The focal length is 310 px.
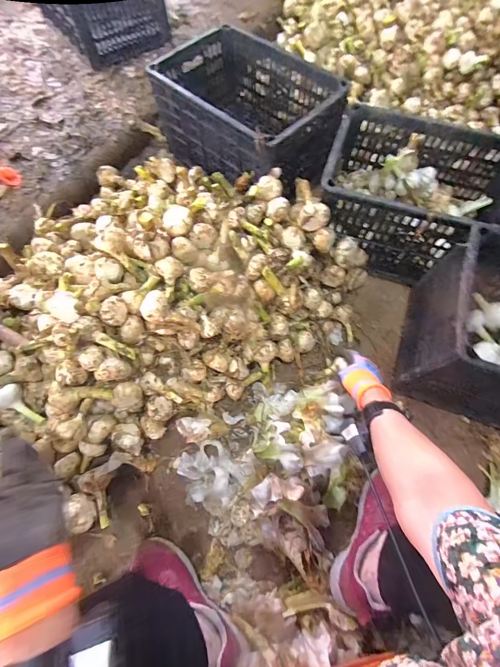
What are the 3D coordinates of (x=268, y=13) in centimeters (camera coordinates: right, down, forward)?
(5.9, -100.7, 96.8)

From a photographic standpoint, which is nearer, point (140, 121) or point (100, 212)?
point (100, 212)

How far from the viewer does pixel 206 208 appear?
63.9 cm

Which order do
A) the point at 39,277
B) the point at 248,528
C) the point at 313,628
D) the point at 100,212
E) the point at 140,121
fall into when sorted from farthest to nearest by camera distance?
the point at 140,121 → the point at 100,212 → the point at 39,277 → the point at 248,528 → the point at 313,628

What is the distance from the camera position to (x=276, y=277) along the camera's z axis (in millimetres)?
625

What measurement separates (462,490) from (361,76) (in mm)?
1057

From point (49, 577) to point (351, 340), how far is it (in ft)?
2.113

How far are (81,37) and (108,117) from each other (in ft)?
0.710

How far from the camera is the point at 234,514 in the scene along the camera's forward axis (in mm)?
581

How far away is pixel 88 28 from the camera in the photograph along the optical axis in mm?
790

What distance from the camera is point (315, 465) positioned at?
577 mm

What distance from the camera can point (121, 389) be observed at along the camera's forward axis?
550mm

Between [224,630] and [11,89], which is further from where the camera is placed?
[11,89]

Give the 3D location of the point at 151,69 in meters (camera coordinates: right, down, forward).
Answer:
(-0.224, -0.602, 0.702)

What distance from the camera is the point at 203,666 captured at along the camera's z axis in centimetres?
40.9

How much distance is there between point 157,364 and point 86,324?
0.146m

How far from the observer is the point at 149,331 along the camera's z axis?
0.589 m

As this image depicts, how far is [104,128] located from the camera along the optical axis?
79.7 centimetres

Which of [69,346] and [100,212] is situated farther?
[100,212]

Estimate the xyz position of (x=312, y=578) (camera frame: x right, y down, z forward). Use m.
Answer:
(0.107, 0.420, 0.529)

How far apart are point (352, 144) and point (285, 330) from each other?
0.495 meters

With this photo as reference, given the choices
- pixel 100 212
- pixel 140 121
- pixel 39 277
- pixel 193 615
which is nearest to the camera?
pixel 193 615

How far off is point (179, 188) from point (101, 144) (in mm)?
249
